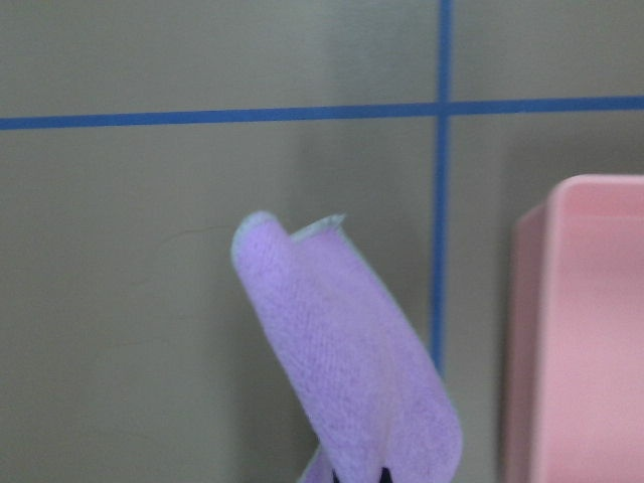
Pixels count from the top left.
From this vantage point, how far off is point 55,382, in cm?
It's 38.2 centimeters away.
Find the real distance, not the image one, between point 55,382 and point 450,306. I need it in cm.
~32.4 centimeters
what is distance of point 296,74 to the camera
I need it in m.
It's 0.370 meters away.
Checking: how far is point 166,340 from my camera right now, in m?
That's 0.372 meters.
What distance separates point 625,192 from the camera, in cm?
That's 25.8 centimeters.
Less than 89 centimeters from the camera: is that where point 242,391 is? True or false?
true
